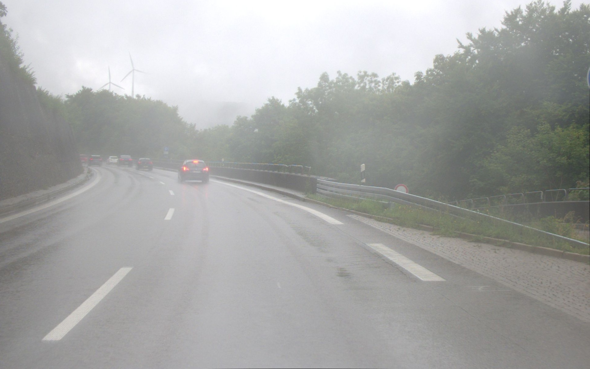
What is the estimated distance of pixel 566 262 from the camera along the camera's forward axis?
16.0 m

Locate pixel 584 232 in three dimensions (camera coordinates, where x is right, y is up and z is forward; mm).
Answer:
(4898, -870, 17693)

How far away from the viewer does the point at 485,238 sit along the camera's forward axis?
64.1ft

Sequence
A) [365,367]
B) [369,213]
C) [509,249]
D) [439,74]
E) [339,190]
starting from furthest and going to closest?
[439,74] > [339,190] > [369,213] > [509,249] > [365,367]

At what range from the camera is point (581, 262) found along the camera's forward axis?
52.2 feet

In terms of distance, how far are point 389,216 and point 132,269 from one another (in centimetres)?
1292

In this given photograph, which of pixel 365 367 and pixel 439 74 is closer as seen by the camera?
pixel 365 367

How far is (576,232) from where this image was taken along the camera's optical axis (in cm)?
1788

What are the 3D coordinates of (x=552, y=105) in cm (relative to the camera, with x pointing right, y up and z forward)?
(397, 115, 1615)

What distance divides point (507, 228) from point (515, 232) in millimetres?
156

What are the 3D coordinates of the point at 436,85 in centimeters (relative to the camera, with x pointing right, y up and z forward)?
(948, 626, 6974)

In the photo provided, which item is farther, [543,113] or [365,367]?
[543,113]

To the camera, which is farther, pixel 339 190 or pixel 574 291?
pixel 339 190

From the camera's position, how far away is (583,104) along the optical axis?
1601cm

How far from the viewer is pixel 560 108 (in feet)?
52.8

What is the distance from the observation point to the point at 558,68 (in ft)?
52.6

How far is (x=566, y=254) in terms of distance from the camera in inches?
641

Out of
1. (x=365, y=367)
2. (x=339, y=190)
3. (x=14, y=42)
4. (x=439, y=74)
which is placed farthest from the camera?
(x=439, y=74)

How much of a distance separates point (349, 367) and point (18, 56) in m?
40.4

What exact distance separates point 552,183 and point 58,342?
31.0ft

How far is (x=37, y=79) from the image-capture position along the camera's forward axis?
50952 mm

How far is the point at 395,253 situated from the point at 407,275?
3.28 meters

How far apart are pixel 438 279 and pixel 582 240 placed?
4.56 meters
